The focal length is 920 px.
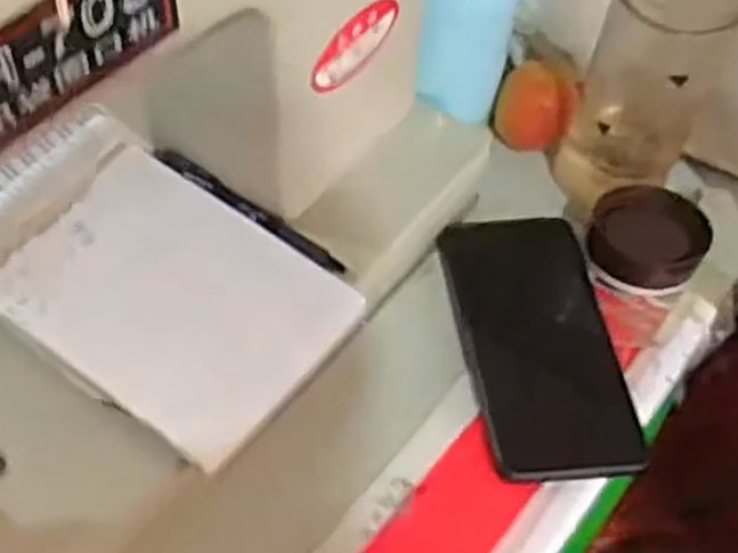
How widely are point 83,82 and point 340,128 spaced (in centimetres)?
20.5

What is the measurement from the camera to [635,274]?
0.549 metres

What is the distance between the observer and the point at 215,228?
1.615 ft

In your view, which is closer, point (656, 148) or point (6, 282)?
point (6, 282)

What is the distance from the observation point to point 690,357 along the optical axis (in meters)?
0.548

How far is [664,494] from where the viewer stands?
47.29 inches

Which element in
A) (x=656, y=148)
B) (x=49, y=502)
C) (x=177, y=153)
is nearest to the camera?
(x=49, y=502)

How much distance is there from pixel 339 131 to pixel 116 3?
0.673 ft

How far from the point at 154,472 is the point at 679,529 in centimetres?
92.7

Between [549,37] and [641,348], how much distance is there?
0.219 metres

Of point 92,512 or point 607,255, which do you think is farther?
point 607,255

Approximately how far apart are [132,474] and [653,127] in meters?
0.350

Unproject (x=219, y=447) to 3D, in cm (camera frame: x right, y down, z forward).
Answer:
(-7.0, 8.0, 42.0)

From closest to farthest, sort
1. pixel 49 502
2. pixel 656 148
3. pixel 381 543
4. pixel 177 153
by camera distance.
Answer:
pixel 49 502 < pixel 381 543 < pixel 177 153 < pixel 656 148

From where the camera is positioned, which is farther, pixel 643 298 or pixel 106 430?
pixel 643 298

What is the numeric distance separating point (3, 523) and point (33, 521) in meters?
0.014

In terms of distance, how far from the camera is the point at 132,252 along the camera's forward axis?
483 mm

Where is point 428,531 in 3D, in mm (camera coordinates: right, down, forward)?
(28, 128, 464)

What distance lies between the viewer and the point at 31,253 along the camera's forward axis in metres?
0.473

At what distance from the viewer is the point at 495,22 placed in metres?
0.576

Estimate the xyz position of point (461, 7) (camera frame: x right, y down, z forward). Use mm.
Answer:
(52, -158, 559)

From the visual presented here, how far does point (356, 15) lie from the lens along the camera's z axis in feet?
1.519

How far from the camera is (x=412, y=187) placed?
65.2 cm
